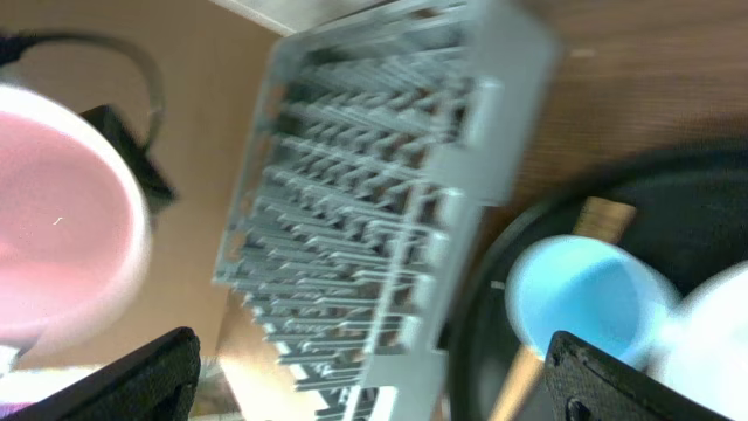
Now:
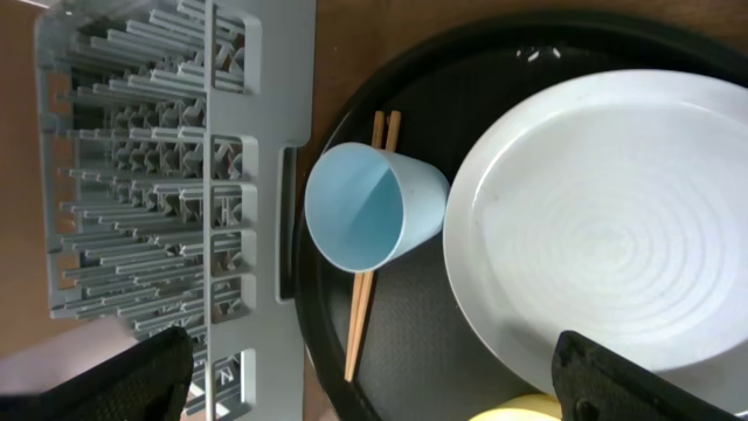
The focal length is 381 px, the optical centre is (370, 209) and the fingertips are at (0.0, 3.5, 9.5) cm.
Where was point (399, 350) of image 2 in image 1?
out of view
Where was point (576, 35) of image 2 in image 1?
out of view
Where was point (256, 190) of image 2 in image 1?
[449, 240]
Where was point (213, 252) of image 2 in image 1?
[393, 287]
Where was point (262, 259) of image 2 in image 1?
[431, 306]
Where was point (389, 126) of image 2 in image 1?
[610, 217]
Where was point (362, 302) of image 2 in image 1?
[522, 382]
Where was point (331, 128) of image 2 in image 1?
[535, 197]
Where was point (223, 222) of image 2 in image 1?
[407, 261]
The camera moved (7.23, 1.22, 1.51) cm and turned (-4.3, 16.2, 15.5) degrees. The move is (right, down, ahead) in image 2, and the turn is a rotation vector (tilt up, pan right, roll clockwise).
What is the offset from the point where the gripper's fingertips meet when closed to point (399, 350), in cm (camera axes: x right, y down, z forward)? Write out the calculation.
In image 1: out of view, so can't triangulate
Depth by eye ≈ 31.7 cm
Right of the camera = (x - centre x) · depth / focal length = (399 - 370) · 31.7 / 381 = 2.4 cm
Down from the camera = (y - centre y) · depth / focal length = (350 - 209) · 31.7 / 381 = 11.7 cm
From the fingertips = (right, down, depth) - fingertips = (2.4, 11.7, 31.7) - (0.0, 3.5, 9.5) = (2.4, 8.2, 22.2) cm
Between the fingers? no
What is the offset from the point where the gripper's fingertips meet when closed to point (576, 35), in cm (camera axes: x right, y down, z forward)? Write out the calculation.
In image 1: out of view, so can't triangulate
Depth by eye ≈ 21.4 cm
Right of the camera ≈ 11.7 cm
Down from the camera ≈ -9.9 cm
From the fingertips = (right, down, depth) - fingertips = (11.7, -9.9, 21.4) - (0.0, 3.5, 9.5) = (11.7, -13.4, 11.9) cm
Between the fingers? no
